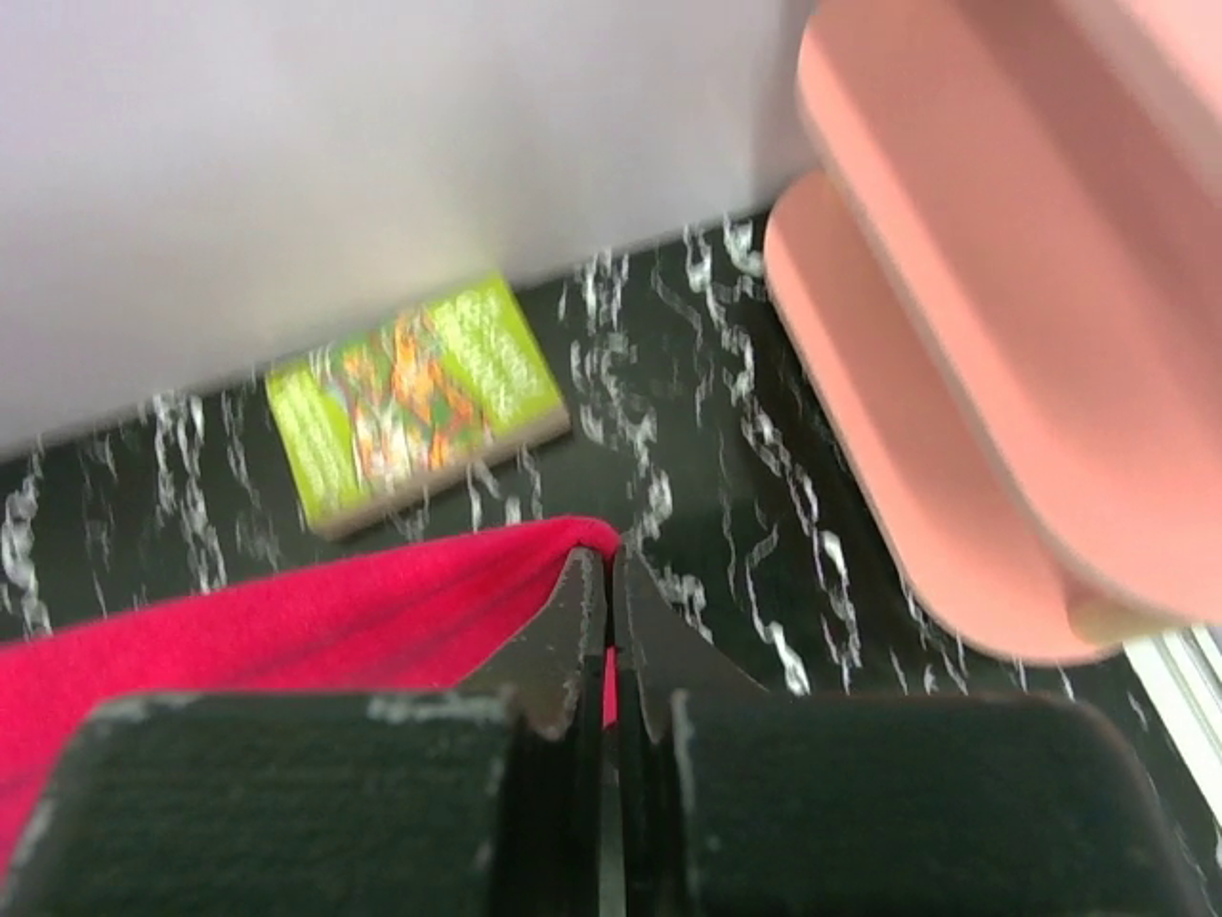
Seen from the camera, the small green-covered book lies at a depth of 55 centimeters.
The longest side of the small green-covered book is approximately 20 centimeters.
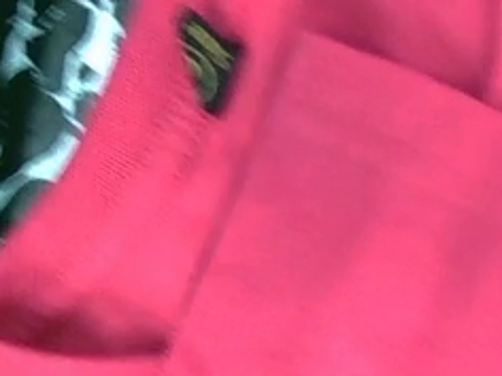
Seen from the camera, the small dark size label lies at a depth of 17 centimeters.
